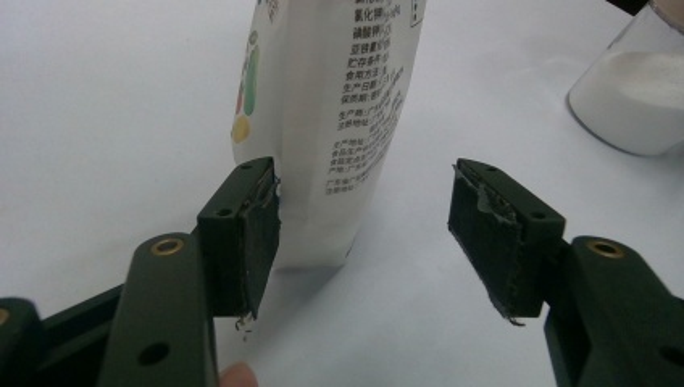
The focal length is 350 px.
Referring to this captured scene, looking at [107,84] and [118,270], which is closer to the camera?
[118,270]

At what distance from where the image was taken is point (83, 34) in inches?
7.90

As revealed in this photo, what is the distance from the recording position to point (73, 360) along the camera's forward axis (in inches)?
2.37

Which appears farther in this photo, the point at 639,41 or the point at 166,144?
the point at 639,41

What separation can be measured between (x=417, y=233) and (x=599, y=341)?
0.11 meters

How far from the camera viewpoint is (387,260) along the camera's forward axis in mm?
154

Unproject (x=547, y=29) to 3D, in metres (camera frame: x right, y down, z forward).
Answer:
(0.209, -0.167, 0.354)

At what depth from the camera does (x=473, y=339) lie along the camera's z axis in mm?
141

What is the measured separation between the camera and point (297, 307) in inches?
5.25

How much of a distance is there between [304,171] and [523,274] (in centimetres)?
5.8

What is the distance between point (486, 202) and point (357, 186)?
3.4 centimetres

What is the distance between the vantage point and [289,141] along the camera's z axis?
0.289 feet

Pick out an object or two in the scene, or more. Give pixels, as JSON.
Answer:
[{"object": "pouch", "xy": [329, 121]}]

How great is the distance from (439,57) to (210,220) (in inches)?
9.92

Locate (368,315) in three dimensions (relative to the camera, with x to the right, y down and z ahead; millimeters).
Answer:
(10, 48, 137)

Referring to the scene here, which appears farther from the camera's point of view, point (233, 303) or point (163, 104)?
point (163, 104)

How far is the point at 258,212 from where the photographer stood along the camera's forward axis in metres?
0.08

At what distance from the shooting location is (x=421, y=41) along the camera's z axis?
0.929 feet
